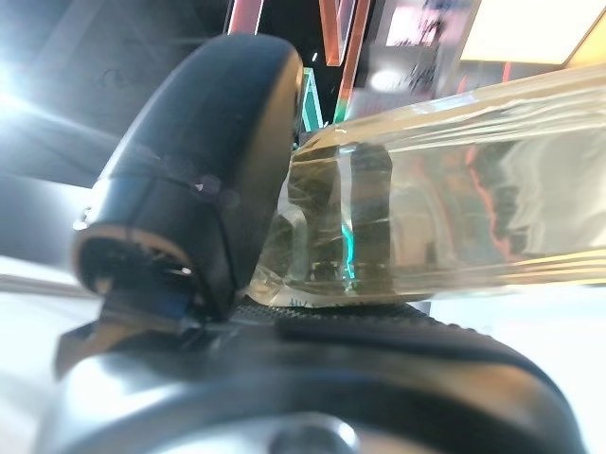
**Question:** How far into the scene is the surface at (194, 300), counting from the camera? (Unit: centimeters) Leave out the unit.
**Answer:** 5.6

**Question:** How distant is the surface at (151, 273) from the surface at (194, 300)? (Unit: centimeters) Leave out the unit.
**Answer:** 1.0

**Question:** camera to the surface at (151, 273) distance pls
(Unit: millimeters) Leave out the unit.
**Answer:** 56

